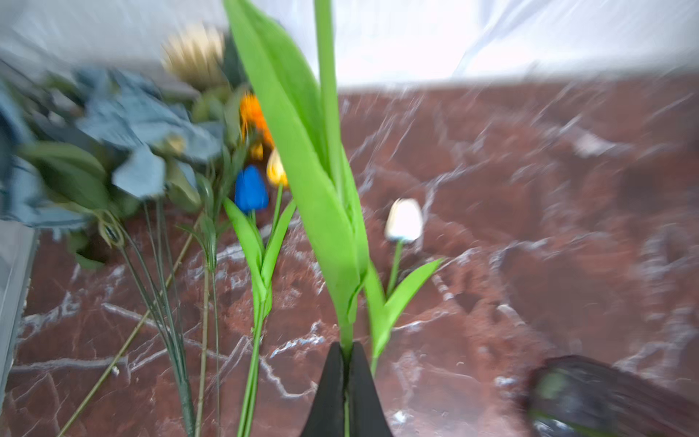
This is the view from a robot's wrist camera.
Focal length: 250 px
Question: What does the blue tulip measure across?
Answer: Maybe 3.1 cm.

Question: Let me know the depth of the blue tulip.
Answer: Estimated at 25.7 cm.

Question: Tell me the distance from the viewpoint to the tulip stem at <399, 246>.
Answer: Its depth is about 28.0 cm.

